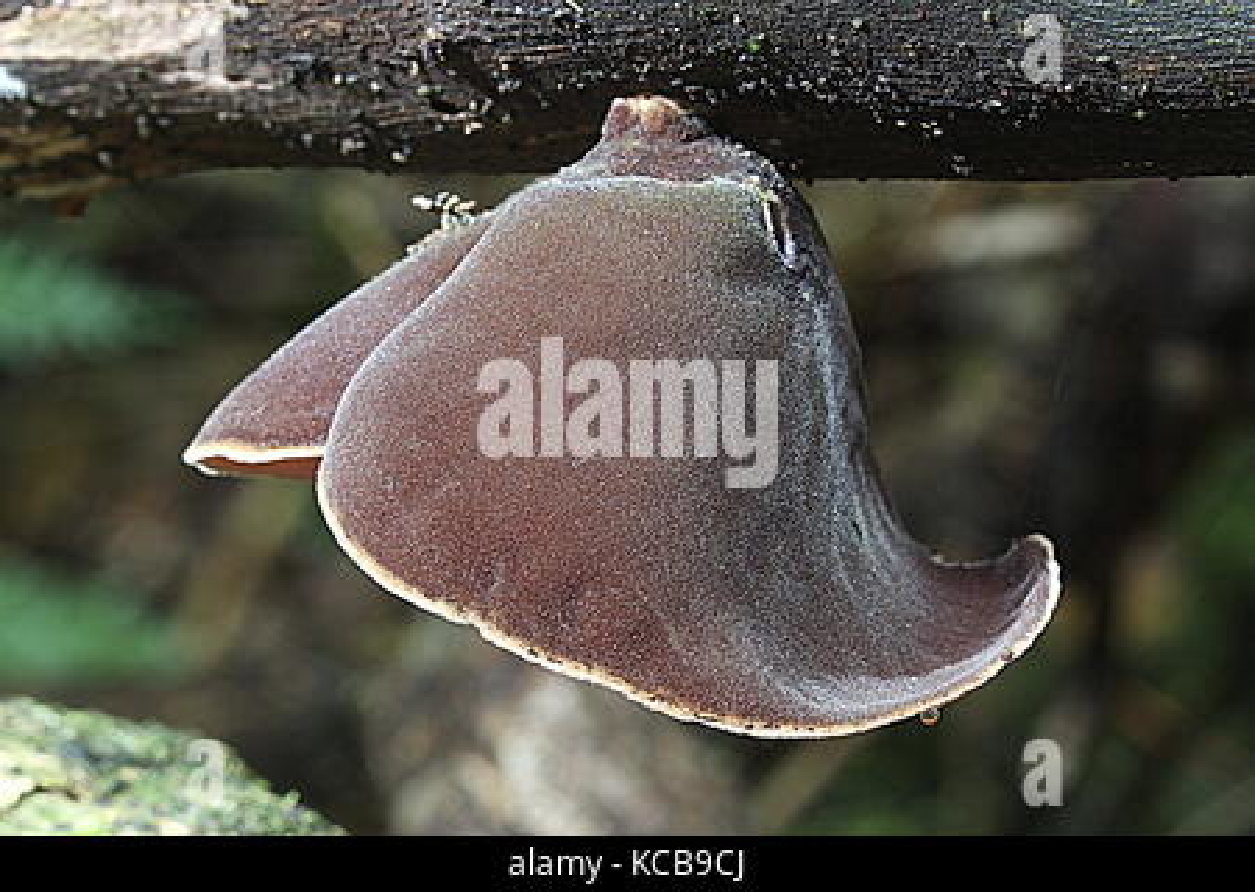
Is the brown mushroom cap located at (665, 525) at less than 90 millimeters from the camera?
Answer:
No.
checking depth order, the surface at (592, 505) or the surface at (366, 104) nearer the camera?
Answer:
surface at (592, 505)
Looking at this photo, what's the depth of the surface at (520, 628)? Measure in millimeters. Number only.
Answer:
162
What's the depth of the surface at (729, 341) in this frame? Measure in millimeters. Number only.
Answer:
176
